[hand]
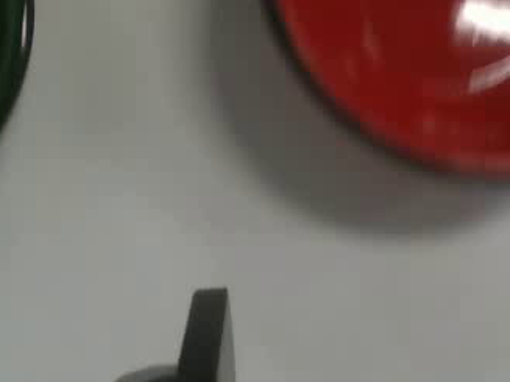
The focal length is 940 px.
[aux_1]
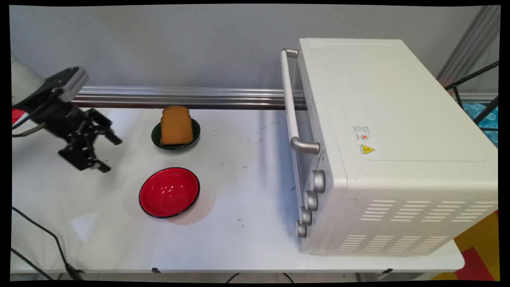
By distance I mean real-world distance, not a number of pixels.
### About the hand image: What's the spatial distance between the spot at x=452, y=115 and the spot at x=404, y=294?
6.8 cm

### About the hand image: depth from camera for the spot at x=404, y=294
34.8 cm

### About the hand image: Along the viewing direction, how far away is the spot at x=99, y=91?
34.7 cm

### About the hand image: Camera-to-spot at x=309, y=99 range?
35.2 cm

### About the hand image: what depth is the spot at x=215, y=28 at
35.1 cm

